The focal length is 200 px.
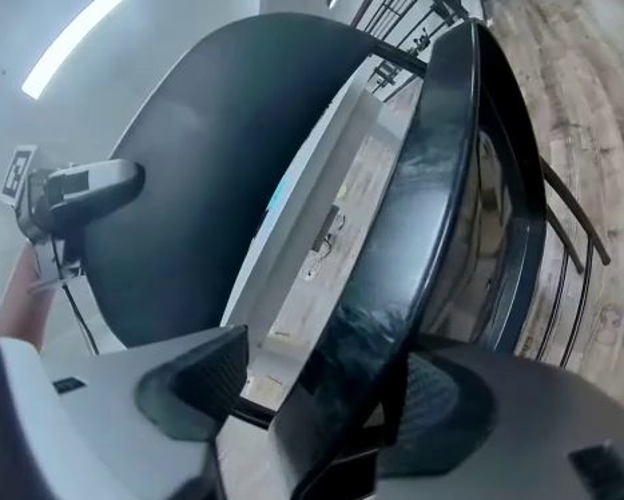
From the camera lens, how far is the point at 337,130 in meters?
0.276

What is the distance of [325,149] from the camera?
0.278 m

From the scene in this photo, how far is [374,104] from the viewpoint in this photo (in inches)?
12.23

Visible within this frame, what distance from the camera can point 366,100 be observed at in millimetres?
302

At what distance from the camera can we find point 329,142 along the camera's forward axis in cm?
27.6

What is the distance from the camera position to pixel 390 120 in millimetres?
343

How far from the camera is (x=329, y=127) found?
0.890 feet

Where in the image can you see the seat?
(410, 241)
